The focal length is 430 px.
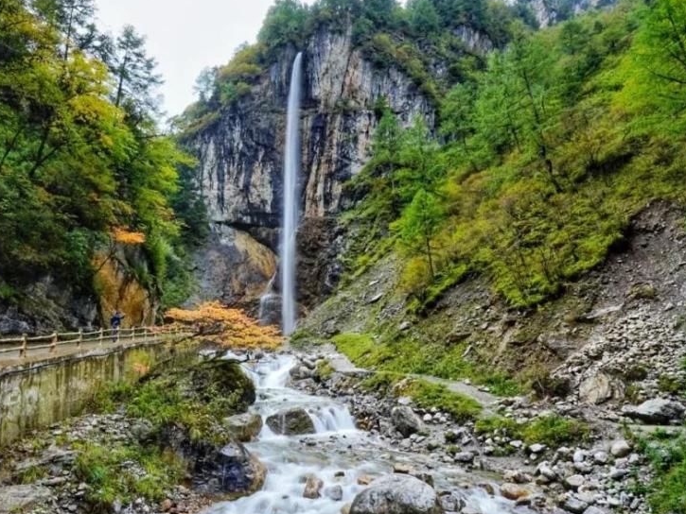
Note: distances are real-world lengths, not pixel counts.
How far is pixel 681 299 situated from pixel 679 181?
5449mm

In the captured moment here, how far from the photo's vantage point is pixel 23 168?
16.3 meters

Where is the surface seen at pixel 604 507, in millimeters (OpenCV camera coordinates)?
(4502, 4404, 7835)

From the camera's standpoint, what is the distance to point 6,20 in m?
17.5

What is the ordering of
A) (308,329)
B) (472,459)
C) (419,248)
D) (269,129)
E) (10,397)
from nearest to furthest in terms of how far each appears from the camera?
1. (10,397)
2. (472,459)
3. (419,248)
4. (308,329)
5. (269,129)

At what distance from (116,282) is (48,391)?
1228 centimetres

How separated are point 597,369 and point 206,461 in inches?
398

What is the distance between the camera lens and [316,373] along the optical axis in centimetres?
2132

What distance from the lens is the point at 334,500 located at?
837 cm

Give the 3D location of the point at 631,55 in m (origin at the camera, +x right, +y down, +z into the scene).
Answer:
(9.47, -6.68, 15.86)

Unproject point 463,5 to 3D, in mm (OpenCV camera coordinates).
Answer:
(17068, -36738, 67129)

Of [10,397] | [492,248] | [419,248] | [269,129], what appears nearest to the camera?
[10,397]

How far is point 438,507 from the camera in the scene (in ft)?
22.0

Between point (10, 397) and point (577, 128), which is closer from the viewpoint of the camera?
point (10, 397)

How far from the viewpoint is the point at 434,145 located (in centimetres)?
2805

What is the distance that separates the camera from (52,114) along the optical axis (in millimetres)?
17994

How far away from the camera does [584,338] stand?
13304 millimetres

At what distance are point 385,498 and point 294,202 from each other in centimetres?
4562

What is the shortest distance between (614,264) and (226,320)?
44.7 feet

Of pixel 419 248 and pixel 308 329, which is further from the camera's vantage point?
pixel 308 329

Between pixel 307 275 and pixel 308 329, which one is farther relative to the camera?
pixel 307 275

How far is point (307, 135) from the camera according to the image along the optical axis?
171 ft

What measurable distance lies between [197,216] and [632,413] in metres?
42.0
